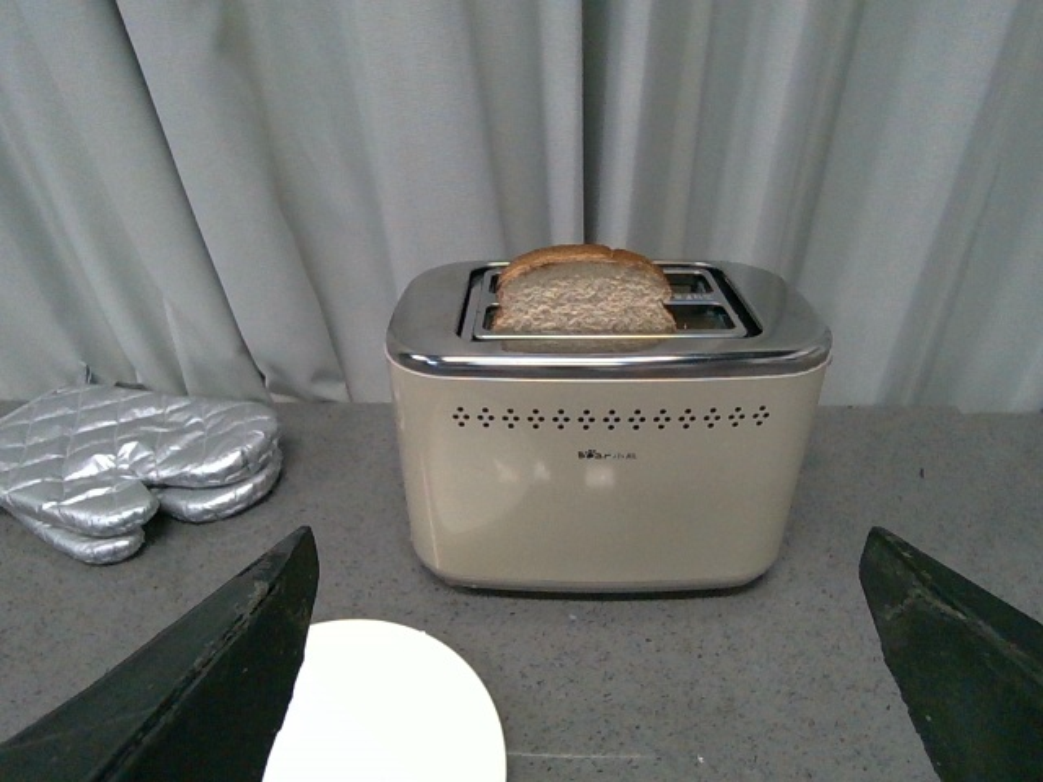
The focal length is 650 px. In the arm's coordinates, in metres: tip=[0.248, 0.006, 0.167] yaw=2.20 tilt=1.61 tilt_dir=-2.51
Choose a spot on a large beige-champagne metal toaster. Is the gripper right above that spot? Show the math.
Large beige-champagne metal toaster: at (607, 473)
Spot straight below the gripper: below the image
Error right in the image ≈ 0.034 m
Error up in the image ≈ 0.227 m
Image right, in the arm's axes = (cos(yaw), sin(yaw)) = (cos(2.20), sin(2.20)) = (-0.589, 0.808)
Image up, in the arm's axes = (-sin(yaw), cos(yaw)) = (-0.808, -0.589)
Move = error right * image right + error up * image up = 0.034 * (-0.589, 0.808) + 0.227 * (-0.808, -0.589) = (-0.203, -0.106) m
Target = tip + move = (0.248, 0.006) + (-0.203, -0.106) = (0.045, -0.100) m
Length of the move = sqrt((-0.203)^2 + (-0.106)^2) = 0.229 m
Lined up (within 0.02 m)? 0.229 >= 0.02, so no
